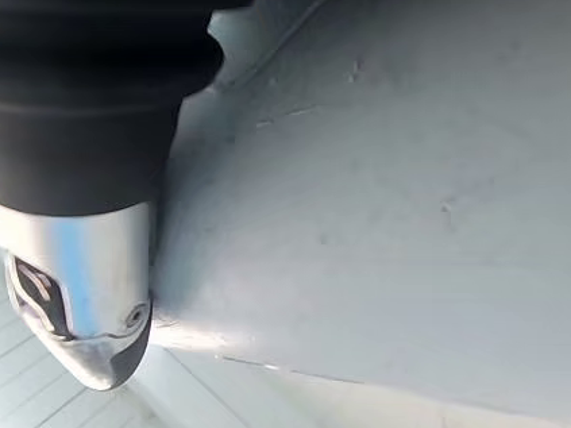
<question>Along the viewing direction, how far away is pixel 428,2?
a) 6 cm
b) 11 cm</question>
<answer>a</answer>
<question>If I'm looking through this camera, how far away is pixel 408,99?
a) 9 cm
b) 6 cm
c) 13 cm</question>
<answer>b</answer>
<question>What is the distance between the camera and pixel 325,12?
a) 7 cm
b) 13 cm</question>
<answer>a</answer>
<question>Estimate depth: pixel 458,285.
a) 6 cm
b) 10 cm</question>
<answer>a</answer>
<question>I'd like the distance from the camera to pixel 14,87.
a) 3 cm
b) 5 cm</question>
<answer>b</answer>
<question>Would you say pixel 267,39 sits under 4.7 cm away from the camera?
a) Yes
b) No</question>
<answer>b</answer>
